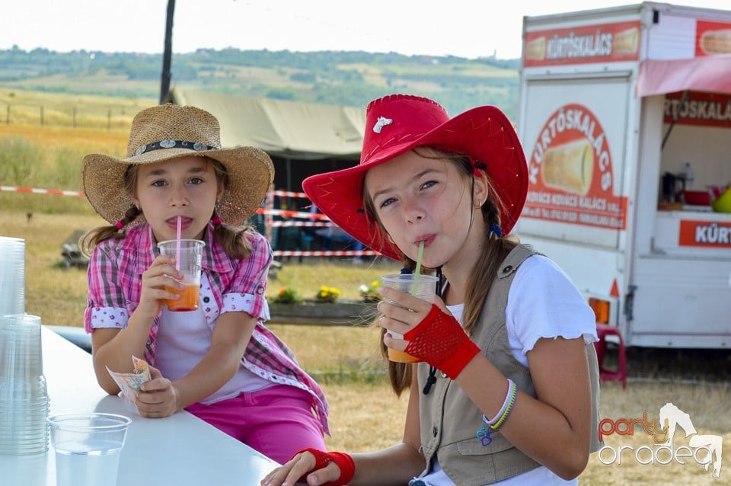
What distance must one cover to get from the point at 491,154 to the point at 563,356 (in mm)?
606

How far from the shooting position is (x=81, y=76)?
3438 centimetres

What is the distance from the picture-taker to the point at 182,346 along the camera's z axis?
2934 mm

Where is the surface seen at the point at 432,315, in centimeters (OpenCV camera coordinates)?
(15, 16, 190)

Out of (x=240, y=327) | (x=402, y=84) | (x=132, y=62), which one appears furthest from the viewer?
(x=402, y=84)

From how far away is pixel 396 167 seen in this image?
2.24 meters

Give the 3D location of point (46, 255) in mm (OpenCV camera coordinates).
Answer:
(-5226, 206, 14367)

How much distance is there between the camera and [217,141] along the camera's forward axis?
306 centimetres

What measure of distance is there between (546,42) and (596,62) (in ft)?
2.42

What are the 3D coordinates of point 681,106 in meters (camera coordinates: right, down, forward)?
(2.53, -1.09, 7.03)

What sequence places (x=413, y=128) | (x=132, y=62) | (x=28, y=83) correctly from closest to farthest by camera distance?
(x=413, y=128)
(x=28, y=83)
(x=132, y=62)

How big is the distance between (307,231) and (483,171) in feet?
50.6

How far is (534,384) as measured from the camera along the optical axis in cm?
200

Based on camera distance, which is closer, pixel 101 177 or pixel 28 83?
pixel 101 177

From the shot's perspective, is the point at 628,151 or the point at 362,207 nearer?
the point at 362,207

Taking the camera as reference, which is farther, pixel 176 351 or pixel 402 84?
pixel 402 84

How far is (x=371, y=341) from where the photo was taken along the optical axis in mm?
8977

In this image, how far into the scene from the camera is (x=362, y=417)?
6.33 meters

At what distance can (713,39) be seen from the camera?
7359 millimetres

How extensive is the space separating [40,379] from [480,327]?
1048 mm

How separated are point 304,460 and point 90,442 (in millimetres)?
508

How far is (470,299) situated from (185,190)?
1.16m

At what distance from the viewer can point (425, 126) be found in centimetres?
224
